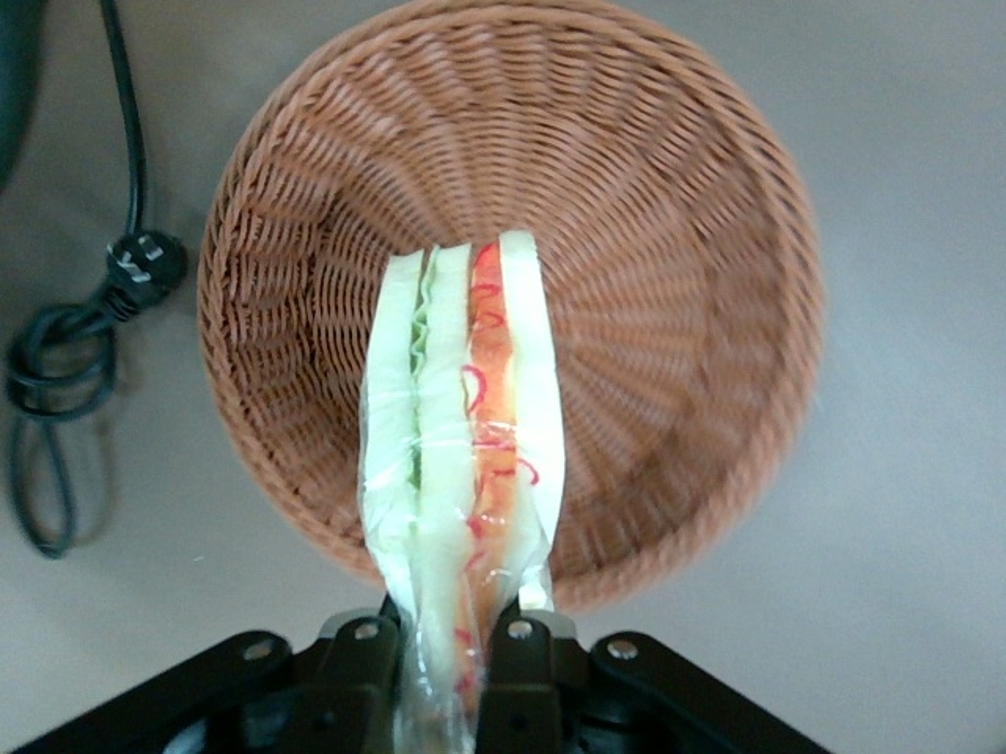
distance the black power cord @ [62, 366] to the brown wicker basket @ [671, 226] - 0.367 m
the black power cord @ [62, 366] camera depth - 0.370 m
